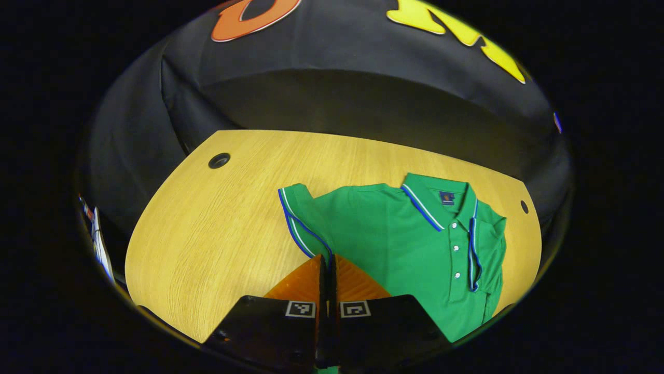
### i need the depth for the shirt at (394, 244)
No need to be exact.
184 millimetres

### Please determine how far apart the shirt at (394, 244) and the point at (451, 95) are. No need to be exact.
314 millimetres

### I need to know if the wooden desk at (233, 217) is closer than 400 millimetres to the camera.
Yes

### How far is the point at (243, 80) to the wooden desk at (233, 217)? No need to be exact.
328 millimetres

### Compute the norm of the vector from the point at (251, 89) to the point at (320, 141). No need to be exact.
213 millimetres

